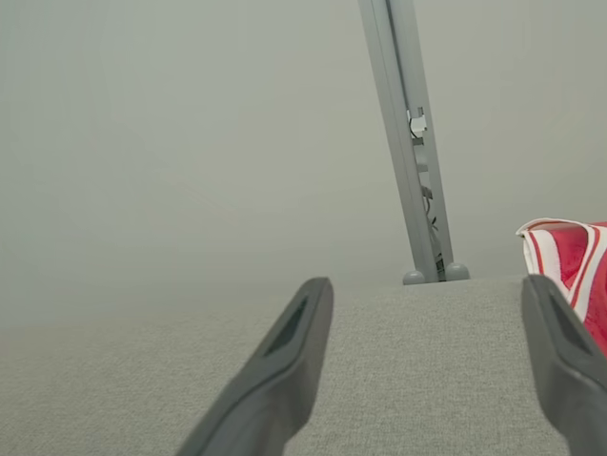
Relative to the camera, point x=385, y=26 sits at a depth of sixty-four centimetres.
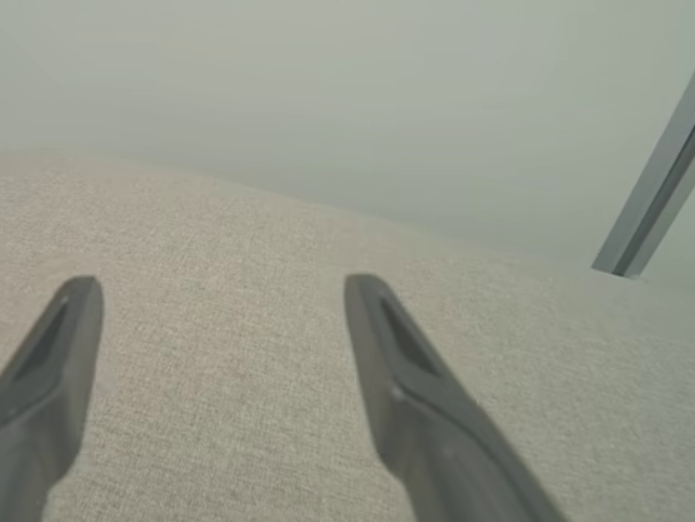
Relative to the camera, point x=29, y=142 sits at a depth of seventy-six centimetres.
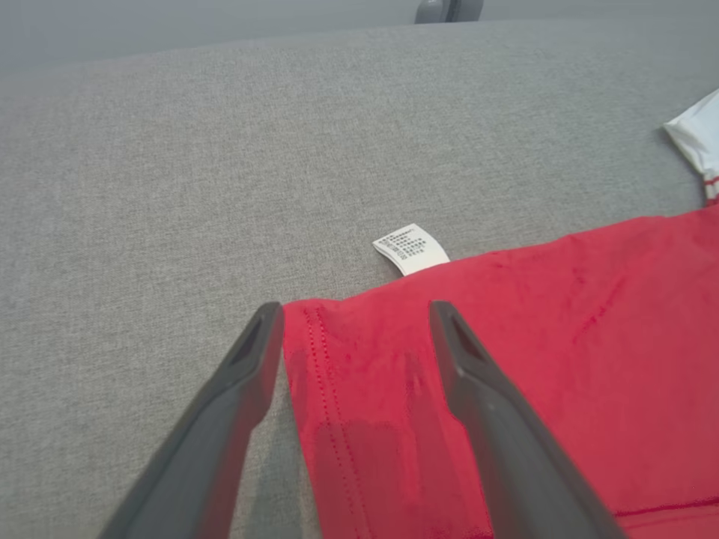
Relative to the camera, point x=27, y=486 sits at a depth of fourteen centimetres.
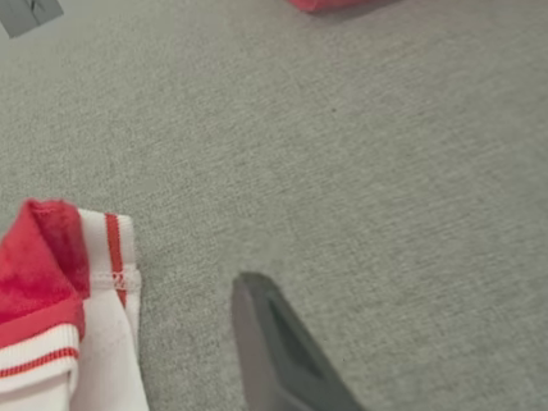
Relative to the camera, the garment near x=35, y=264 sits at a depth of seventeen centimetres.
